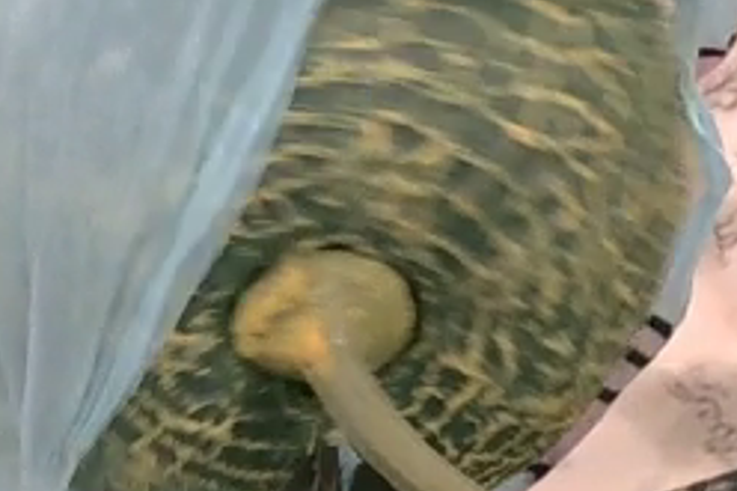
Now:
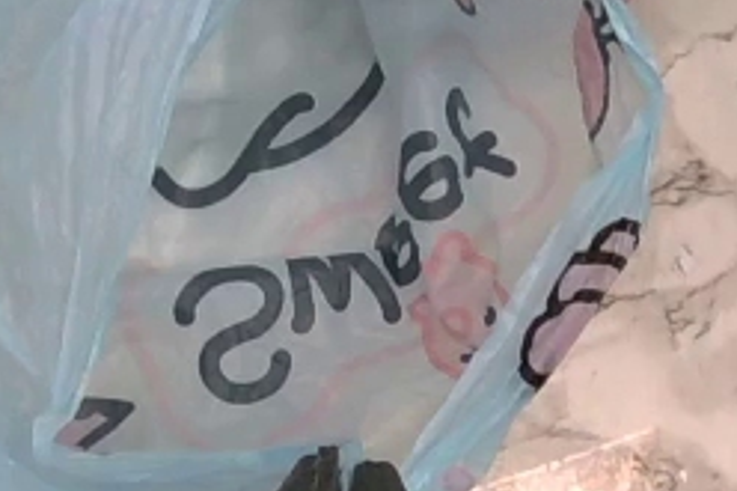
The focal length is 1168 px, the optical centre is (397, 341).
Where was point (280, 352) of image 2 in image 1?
moved
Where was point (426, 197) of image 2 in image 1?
moved
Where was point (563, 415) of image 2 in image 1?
hidden
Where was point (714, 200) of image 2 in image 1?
out of view
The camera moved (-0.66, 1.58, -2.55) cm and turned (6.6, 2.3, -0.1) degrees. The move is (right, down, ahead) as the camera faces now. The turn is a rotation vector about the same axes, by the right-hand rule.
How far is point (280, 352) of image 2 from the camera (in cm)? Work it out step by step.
Same point in image 1: it moved, so can't triangulate
Depth by eye ~ 30.3 cm
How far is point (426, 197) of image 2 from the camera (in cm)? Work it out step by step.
Same point in image 1: it moved, so can't triangulate
Depth by eye ~ 31.8 cm
